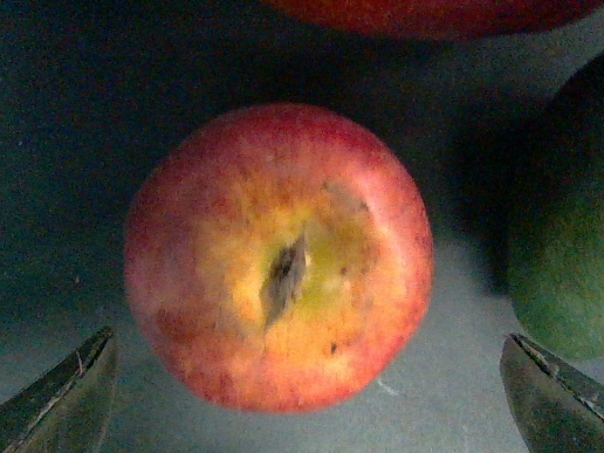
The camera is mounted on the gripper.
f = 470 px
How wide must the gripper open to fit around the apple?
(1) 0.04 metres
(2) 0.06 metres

2

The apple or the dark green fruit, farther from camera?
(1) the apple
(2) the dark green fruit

2

